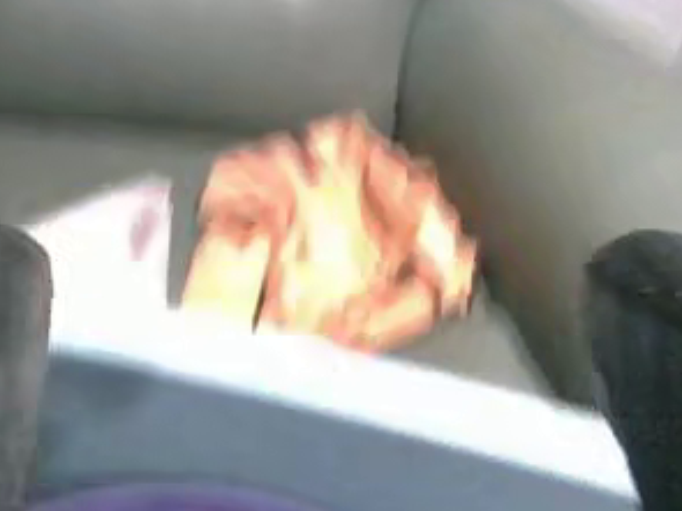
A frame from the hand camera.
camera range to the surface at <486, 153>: 32in
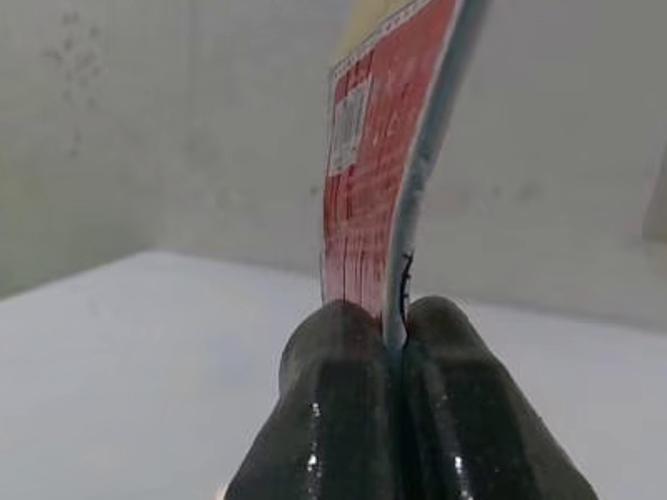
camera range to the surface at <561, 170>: 35in
